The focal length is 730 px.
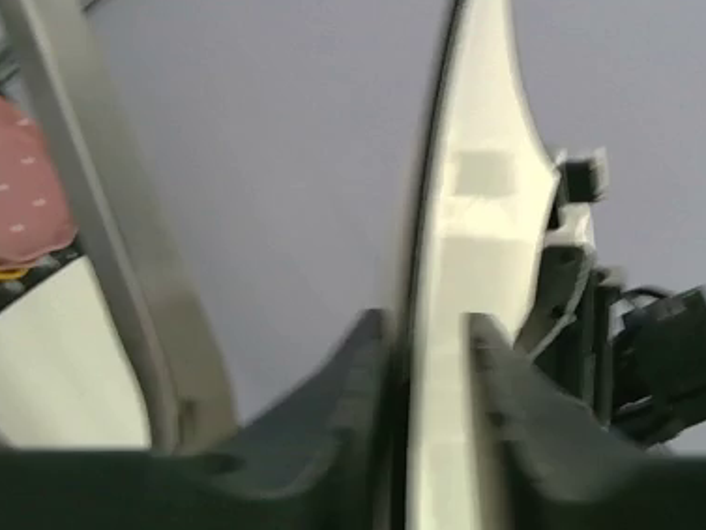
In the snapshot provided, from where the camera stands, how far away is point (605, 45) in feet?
2.256

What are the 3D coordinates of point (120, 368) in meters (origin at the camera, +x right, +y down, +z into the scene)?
(-0.229, 0.102, 0.764)

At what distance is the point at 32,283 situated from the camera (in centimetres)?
73.5

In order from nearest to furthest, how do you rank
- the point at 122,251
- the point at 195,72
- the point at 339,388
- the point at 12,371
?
the point at 339,388
the point at 122,251
the point at 12,371
the point at 195,72

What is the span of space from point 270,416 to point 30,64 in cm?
12.9

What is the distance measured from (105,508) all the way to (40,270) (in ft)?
2.545

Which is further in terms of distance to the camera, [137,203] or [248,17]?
[248,17]

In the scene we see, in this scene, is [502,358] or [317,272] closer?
[502,358]

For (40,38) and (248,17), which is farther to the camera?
(248,17)

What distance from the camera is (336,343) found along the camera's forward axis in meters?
0.832

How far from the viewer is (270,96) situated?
801mm

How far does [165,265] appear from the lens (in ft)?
0.548

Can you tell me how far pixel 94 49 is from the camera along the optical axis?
0.194 m

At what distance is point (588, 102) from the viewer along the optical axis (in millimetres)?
701

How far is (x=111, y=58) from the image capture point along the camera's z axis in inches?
33.31

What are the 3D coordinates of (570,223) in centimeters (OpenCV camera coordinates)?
(11.4, -2.2, 37.4)

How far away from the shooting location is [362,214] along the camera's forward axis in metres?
0.795

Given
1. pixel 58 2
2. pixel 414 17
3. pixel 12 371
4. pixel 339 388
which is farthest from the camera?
pixel 414 17

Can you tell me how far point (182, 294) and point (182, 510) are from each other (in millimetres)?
135

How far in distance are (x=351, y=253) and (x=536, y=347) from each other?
1.649 ft

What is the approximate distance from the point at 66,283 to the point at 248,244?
0.615ft

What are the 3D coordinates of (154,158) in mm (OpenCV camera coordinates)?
(-222, -121, 853)
